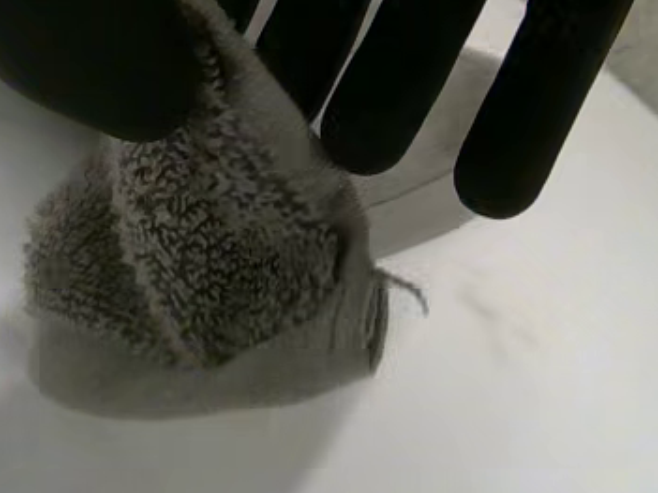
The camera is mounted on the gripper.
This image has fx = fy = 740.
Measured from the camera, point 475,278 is 12.5 in away.
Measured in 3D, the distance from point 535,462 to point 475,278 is 3.1 in.
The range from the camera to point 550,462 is 10.8 in.
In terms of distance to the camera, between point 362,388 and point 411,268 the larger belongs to point 411,268.
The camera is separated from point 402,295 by 11.2 in.
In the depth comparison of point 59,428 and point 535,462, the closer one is point 59,428.
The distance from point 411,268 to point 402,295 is 0.7 in.
